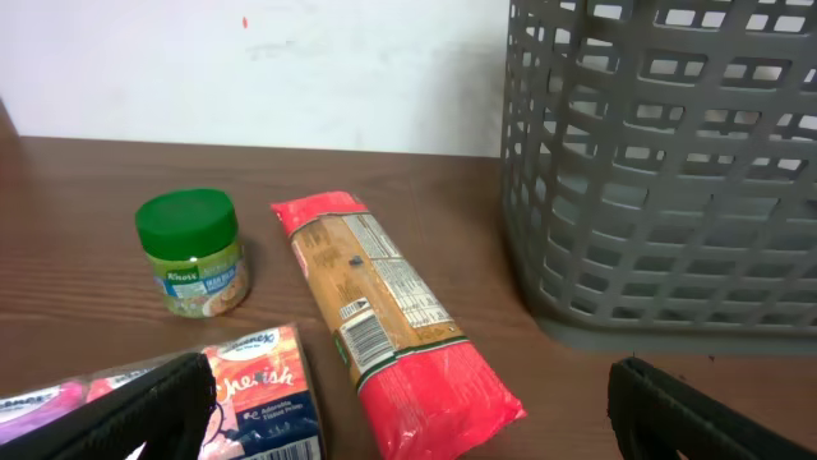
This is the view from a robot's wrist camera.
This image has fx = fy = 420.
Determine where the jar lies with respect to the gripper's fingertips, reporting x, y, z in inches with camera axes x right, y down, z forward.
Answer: (-6.2, -1.7, 7.7)
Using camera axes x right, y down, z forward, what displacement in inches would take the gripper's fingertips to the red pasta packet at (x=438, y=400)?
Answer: (0.7, 2.5, 5.7)
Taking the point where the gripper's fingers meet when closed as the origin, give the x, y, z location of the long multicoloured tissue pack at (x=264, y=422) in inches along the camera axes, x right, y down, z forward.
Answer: (-2.8, 2.3, 4.2)
